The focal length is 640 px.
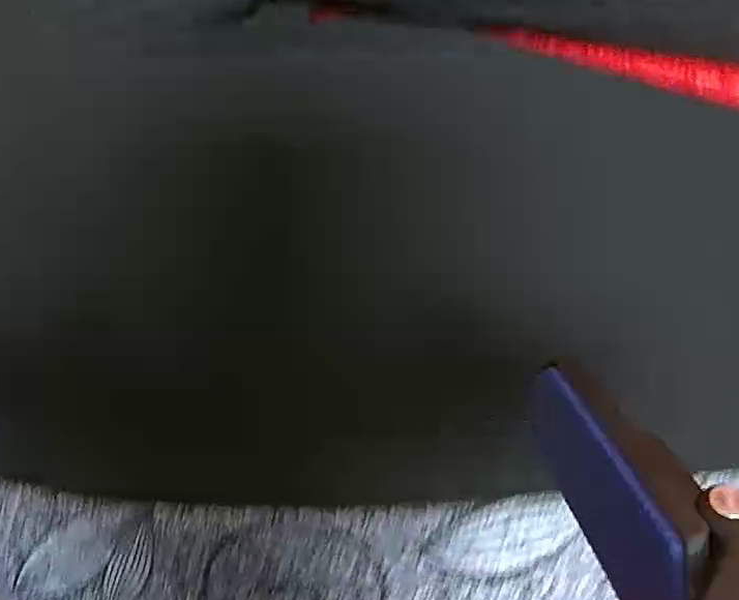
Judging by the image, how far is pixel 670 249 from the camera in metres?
0.192

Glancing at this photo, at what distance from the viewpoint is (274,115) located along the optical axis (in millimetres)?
191

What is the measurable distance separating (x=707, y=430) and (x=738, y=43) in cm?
15.8

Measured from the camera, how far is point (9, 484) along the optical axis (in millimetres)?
164

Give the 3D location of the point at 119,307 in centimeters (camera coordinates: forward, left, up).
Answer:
(17.6, 7.2, -0.4)

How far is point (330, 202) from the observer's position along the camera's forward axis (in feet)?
0.613

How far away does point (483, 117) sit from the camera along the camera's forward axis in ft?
0.643

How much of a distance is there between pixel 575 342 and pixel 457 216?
0.052m

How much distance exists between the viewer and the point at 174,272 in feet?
0.589

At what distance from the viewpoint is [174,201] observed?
184 mm

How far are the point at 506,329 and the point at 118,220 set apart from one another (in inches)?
4.73

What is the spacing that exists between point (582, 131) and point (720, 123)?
0.204ft

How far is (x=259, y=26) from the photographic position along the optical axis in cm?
19.5

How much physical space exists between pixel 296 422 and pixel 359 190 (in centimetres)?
7.0

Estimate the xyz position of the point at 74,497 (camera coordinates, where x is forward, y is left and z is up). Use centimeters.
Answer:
(16.5, 8.2, -6.1)

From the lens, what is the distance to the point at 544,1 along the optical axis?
206 millimetres

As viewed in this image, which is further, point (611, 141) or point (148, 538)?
point (611, 141)

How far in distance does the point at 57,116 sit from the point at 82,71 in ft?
0.060

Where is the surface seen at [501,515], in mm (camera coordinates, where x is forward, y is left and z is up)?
(173, -39, -62)
